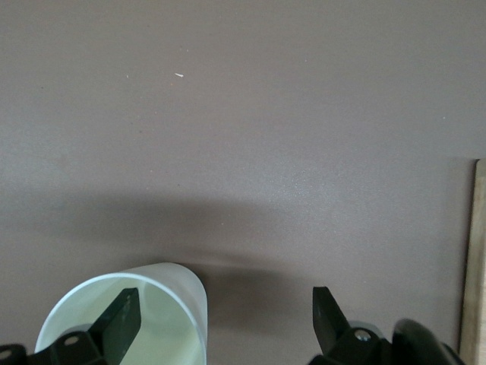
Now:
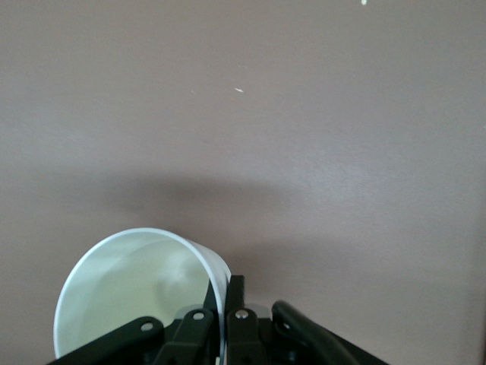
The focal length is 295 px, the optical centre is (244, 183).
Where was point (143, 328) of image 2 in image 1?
on the gripper
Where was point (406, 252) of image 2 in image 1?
[368, 256]
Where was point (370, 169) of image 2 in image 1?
[326, 162]
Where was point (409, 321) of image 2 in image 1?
hidden
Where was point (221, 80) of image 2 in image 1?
[158, 63]
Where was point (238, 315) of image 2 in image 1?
on the gripper
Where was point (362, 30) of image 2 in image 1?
[314, 12]
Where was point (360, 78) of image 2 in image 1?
[312, 64]
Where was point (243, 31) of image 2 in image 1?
[184, 11]
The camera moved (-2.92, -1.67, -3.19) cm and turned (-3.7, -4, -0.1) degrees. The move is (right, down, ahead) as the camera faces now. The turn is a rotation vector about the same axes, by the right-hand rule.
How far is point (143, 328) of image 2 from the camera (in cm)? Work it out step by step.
Match in image 1: it moves with the camera, so can't triangulate
Depth by eye ≈ 10.7 cm
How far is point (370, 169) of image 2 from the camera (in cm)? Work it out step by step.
Match in image 1: (326, 162)
Lens distortion: small
Corrected for the turn = (326, 162) rotated by (3.7, 4, 0.1) degrees = (349, 142)
Parallax in y = 142 − 169 = -27 px
Pixels from centre = 142 − 183 = -41 px
Depth = (focal length × move down − pixels from centre × move ahead) / parallax = (295 × (-1.67) − (-41) × (-3.19)) / (-27) = (-492.65 − 130.79) / (-27) = -623.44 / (-27) = 23.1 cm
